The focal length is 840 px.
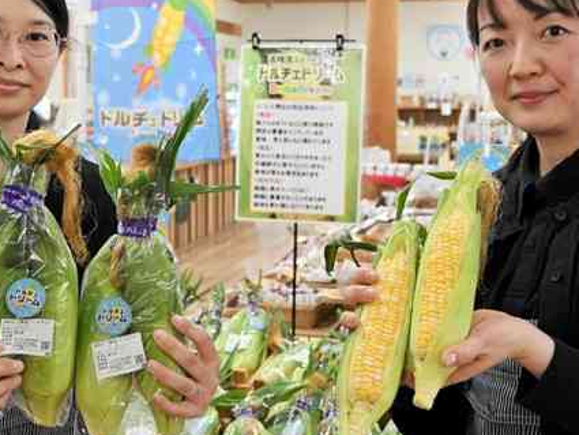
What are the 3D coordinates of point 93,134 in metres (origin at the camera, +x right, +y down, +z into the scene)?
(-0.70, -0.30, 2.93)

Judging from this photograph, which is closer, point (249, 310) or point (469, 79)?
point (249, 310)

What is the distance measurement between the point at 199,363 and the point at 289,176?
1628mm

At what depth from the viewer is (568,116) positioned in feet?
3.99

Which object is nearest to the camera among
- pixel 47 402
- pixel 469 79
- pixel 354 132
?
pixel 47 402

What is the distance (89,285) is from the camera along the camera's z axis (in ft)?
3.86

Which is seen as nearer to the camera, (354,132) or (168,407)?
(168,407)

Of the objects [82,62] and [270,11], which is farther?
[270,11]

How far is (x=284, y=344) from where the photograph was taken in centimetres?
292

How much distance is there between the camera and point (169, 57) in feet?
9.69

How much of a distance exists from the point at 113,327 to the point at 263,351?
1769mm

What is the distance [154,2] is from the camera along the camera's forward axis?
2.90 metres

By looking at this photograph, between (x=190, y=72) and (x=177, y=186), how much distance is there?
186 centimetres

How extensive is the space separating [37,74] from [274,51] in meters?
1.51

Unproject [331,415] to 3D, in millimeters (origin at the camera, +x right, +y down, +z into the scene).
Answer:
(107, 507, 2173)

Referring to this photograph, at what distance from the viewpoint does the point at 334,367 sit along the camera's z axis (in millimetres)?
2259

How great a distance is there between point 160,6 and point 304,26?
1603 cm

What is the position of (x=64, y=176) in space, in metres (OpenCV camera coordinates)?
(-0.33, -0.06, 1.20)

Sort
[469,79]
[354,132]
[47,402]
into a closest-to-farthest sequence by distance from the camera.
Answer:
[47,402] → [354,132] → [469,79]

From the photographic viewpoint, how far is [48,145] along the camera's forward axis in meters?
1.14

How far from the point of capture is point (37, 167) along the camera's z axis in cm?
115

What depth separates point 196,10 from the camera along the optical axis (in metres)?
3.02

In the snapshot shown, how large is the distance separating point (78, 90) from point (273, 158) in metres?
0.77
